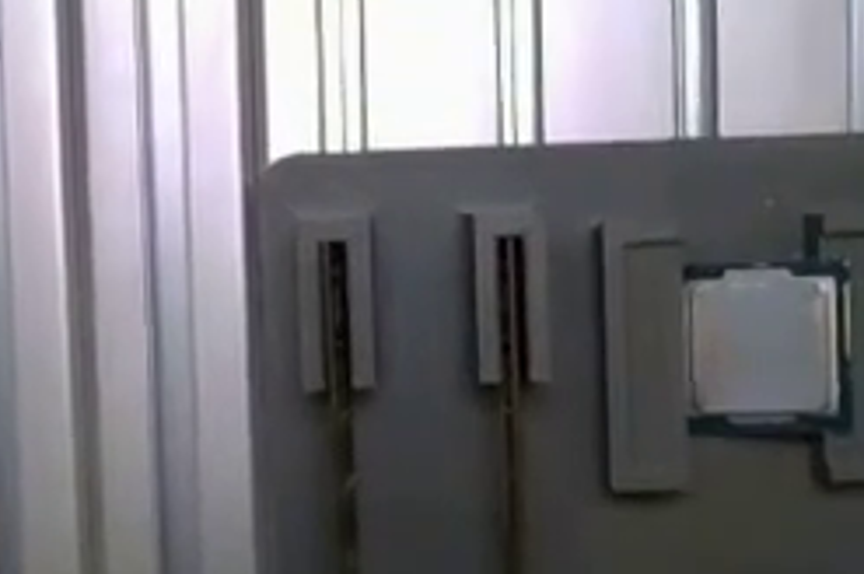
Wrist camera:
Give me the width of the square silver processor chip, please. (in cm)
3.1cm
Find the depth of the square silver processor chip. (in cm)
29.4cm
